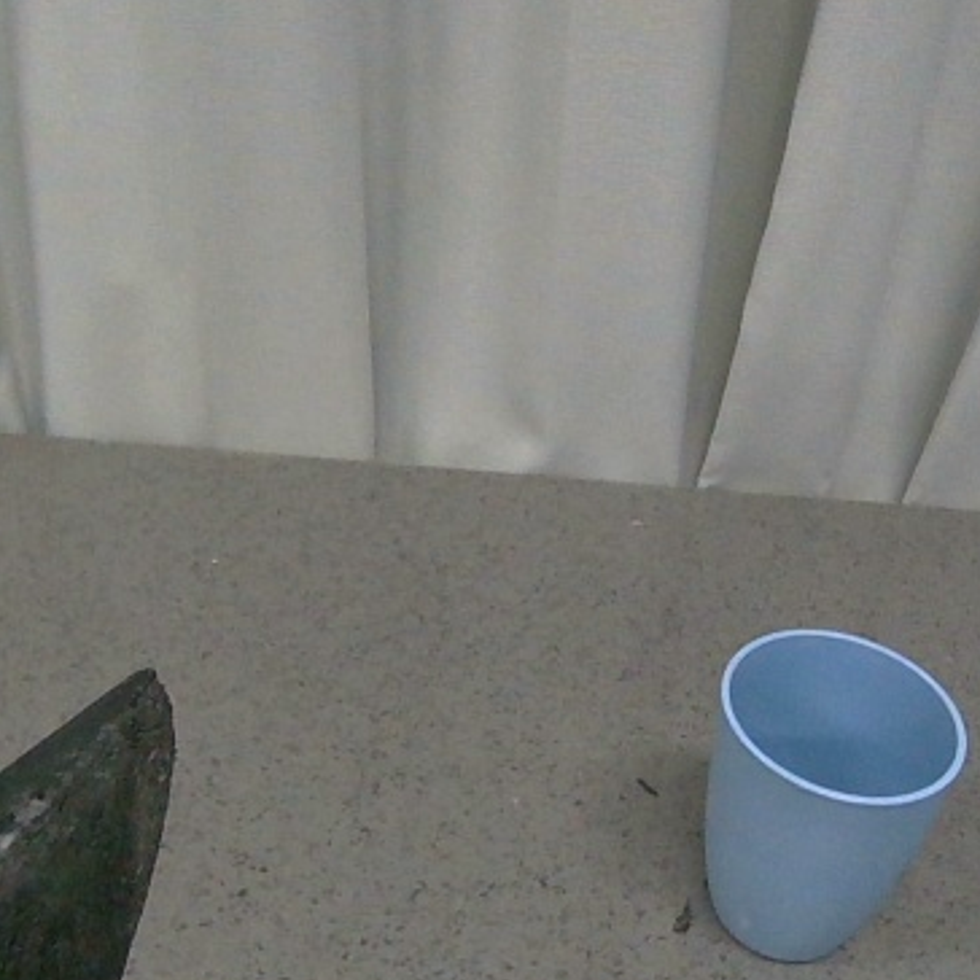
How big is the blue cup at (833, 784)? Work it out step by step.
True size ≈ 11.5 cm
Edge pixels: (809, 959), (855, 636)
Apparent size = √((855 − 809)² + (959 − 636)²) = 326 px
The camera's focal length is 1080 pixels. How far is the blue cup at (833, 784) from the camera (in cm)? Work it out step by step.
Depth = focal length × true size / apparent size = 1080 × 11.5 / 326 = 38.1 cm
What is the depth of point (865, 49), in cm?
51.6
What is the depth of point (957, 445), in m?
0.638
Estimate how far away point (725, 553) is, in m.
0.606
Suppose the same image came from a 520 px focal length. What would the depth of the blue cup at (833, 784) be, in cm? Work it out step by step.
Depth = focal length × true size / apparent size = 520 × 11.5 / 326 = 18.3 cm
